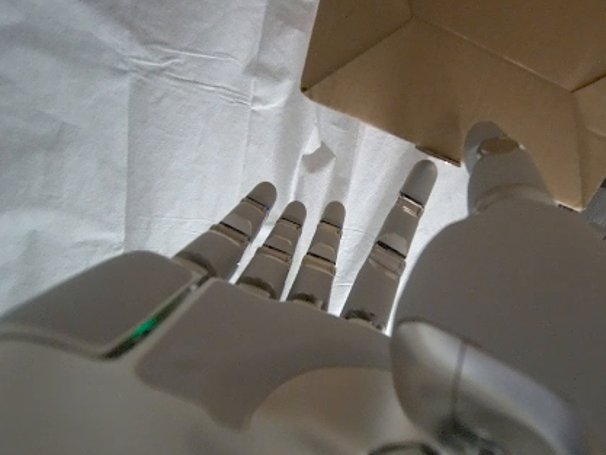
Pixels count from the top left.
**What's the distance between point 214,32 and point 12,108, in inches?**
11.8 inches

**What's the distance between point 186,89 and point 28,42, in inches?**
7.5 inches

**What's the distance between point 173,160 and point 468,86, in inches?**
21.7 inches

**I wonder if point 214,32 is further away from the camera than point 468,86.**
Yes

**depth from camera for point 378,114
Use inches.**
5.5 inches

